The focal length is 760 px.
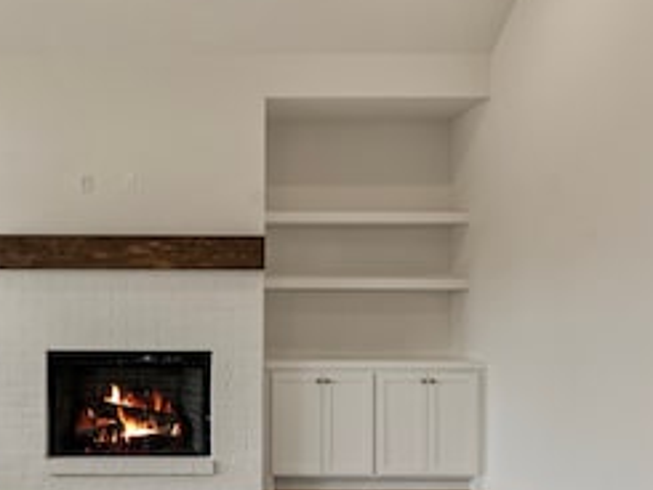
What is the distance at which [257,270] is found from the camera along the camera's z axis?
5328 mm

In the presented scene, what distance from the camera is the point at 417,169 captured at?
648cm

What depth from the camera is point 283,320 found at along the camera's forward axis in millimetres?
6045

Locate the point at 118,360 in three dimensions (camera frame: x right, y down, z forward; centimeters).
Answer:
(-144, 80, 509)

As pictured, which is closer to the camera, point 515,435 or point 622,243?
point 622,243

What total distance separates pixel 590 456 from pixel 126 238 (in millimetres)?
3036

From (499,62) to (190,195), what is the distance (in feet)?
7.46

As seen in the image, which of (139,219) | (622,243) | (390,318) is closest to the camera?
(622,243)

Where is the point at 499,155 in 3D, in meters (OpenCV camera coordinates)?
(1.09, -0.58, 5.73)

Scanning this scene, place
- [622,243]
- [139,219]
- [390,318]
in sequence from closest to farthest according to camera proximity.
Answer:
[622,243]
[139,219]
[390,318]

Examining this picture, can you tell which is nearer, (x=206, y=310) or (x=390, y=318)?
(x=206, y=310)

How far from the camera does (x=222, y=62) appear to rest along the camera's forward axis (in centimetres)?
545

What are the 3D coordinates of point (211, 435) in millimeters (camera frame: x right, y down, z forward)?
(-789, 1313, 5135)

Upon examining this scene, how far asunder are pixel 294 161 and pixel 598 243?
2432 millimetres

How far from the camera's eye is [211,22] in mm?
5275

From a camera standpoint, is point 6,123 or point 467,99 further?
point 467,99

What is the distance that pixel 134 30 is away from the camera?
5.20 meters

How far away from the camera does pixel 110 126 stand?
205 inches

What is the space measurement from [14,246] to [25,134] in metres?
0.81

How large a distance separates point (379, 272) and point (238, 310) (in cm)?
143

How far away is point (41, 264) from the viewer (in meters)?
4.90

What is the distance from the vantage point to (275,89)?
5.55 m

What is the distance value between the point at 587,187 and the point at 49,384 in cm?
348
